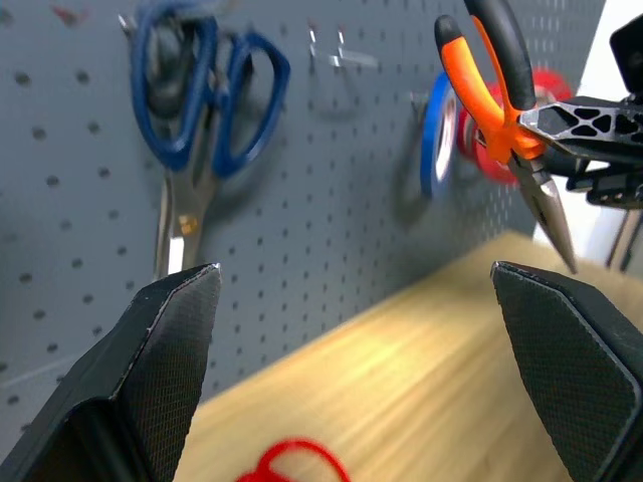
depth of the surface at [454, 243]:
537 mm
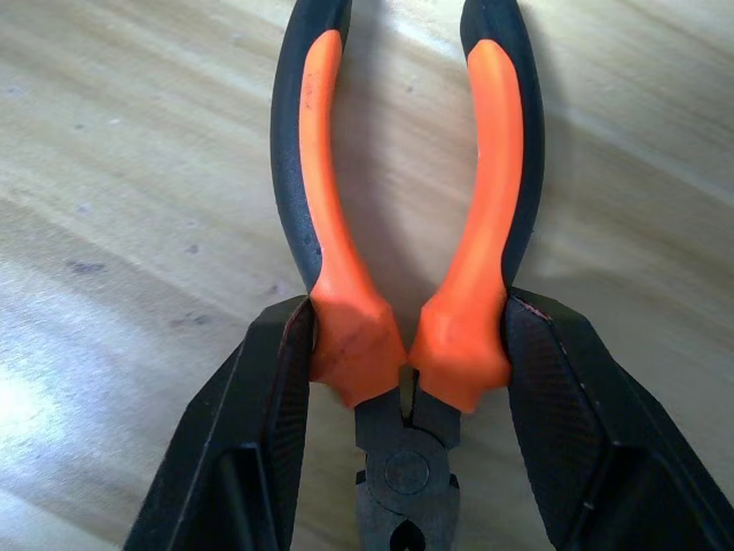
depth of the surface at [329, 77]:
92 mm
